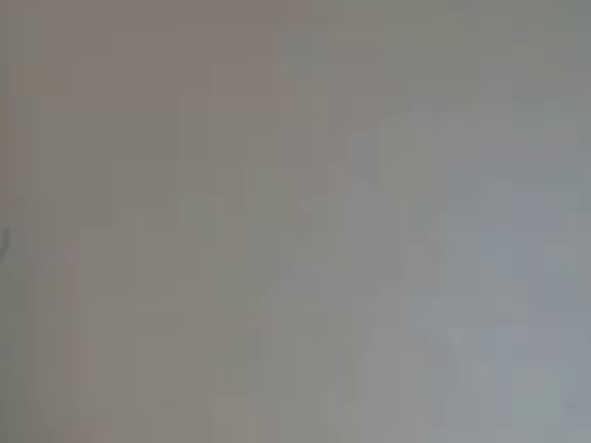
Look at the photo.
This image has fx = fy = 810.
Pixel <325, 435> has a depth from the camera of 23.8 in.
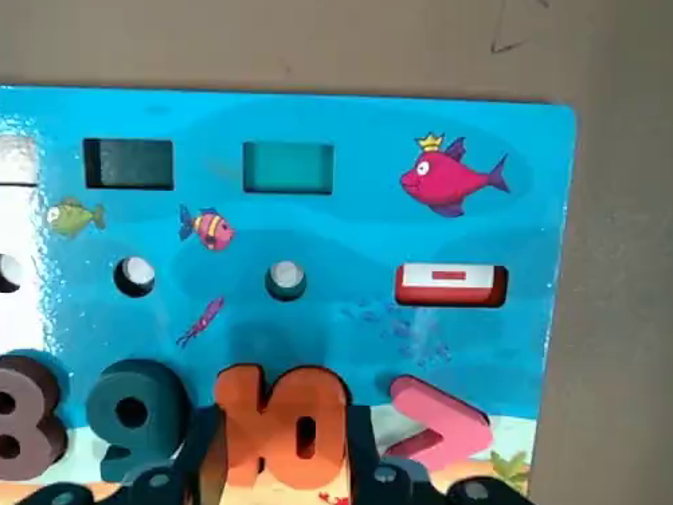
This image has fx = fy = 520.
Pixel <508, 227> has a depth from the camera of 6.2 in.
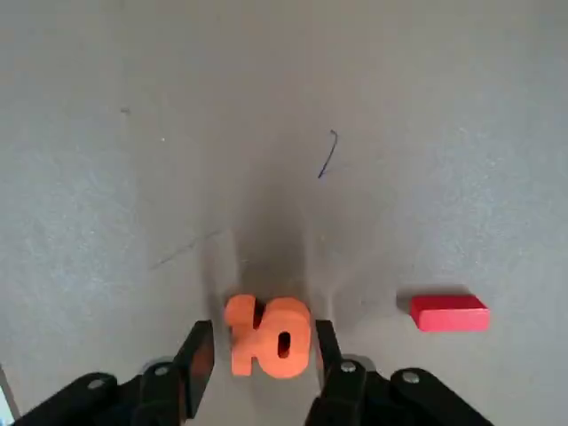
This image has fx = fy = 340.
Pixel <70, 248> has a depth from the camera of 6.2 in.
